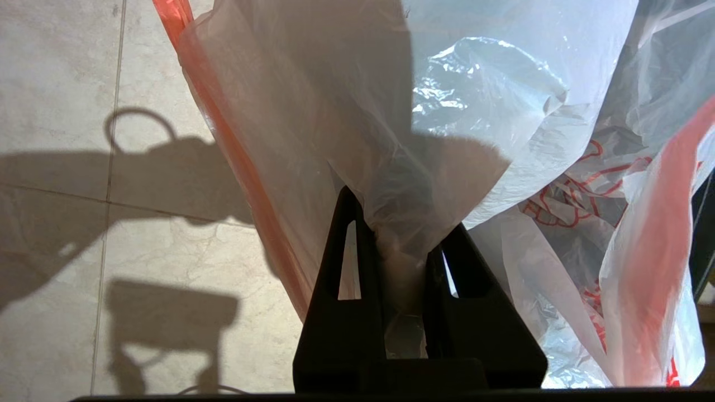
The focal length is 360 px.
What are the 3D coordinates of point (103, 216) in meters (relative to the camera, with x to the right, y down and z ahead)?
(-0.281, 0.010, 0.404)

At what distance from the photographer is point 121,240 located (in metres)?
0.414

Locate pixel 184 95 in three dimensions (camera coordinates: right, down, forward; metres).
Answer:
(-0.180, -0.117, 0.381)

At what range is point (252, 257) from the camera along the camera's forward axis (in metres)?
0.443

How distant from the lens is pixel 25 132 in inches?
14.56

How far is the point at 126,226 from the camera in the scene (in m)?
0.411

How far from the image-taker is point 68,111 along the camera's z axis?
36.9cm

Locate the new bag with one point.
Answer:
(312, 110)

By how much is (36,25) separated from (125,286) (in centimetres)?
28.2

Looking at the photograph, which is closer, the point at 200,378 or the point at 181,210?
the point at 181,210

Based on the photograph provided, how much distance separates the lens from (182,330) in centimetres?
45.7

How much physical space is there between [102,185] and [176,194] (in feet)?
0.247

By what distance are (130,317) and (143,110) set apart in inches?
9.84

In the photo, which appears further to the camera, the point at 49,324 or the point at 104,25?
the point at 49,324

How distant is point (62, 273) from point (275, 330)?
0.831 feet

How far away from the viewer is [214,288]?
17.63 inches

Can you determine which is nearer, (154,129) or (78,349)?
(154,129)

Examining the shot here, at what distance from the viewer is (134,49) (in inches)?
14.23
